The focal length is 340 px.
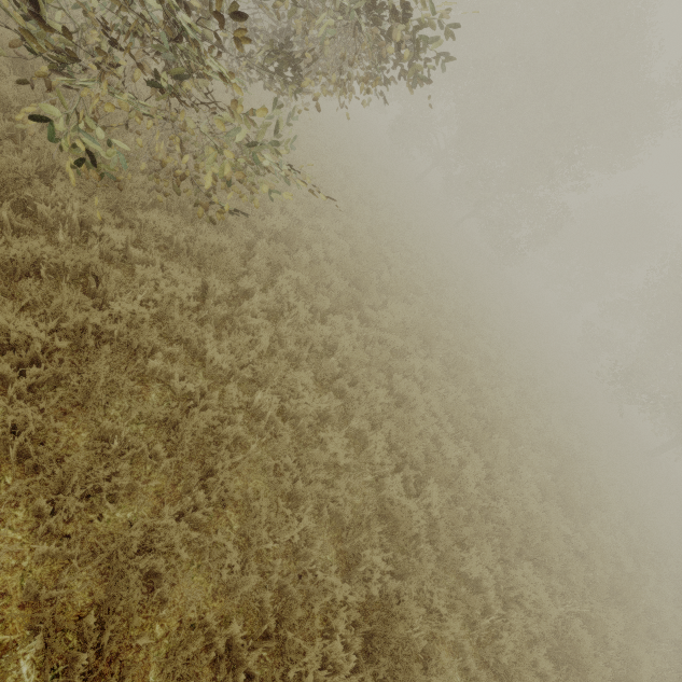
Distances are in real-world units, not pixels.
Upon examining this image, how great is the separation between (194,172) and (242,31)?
5.11 meters

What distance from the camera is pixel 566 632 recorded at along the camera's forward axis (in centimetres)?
604

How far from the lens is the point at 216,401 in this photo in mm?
4436

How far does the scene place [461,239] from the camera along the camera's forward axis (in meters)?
25.8

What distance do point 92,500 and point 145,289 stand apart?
2841mm

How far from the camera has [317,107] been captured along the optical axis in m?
5.02

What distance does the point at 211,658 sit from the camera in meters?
3.02

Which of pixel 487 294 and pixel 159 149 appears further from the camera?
pixel 487 294

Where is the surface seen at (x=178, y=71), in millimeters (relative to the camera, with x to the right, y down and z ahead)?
(-1777, -2945, 3754)

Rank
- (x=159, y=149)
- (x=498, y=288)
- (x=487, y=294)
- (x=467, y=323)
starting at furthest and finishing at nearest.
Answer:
(x=498, y=288), (x=487, y=294), (x=467, y=323), (x=159, y=149)

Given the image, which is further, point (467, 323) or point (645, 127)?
point (645, 127)

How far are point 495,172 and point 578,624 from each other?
2652cm

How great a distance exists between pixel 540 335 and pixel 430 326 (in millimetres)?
15895

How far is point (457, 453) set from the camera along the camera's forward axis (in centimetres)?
750

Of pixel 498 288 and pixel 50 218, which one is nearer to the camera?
pixel 50 218

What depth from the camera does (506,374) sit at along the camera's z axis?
1335cm

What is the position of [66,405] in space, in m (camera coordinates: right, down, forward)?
(-2.89, 0.68, 3.61)

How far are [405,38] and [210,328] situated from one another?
4.68 m

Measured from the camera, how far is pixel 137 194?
6.03m

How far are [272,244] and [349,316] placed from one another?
254 cm

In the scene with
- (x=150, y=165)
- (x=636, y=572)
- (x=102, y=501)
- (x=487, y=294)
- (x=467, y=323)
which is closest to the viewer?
(x=102, y=501)

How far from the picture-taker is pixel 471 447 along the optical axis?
26.2 feet

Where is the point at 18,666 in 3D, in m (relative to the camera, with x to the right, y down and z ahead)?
(-2.35, 2.37, 2.51)
